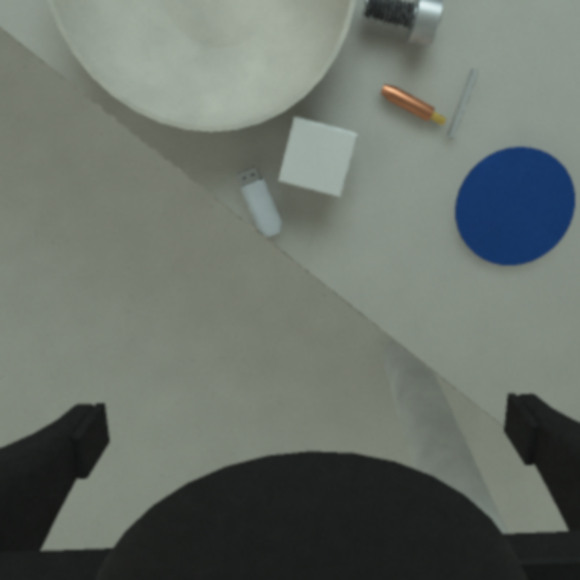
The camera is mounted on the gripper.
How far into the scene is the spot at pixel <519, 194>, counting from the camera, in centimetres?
33.7
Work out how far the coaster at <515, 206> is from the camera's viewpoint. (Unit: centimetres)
34.0
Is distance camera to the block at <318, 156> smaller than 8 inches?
No.
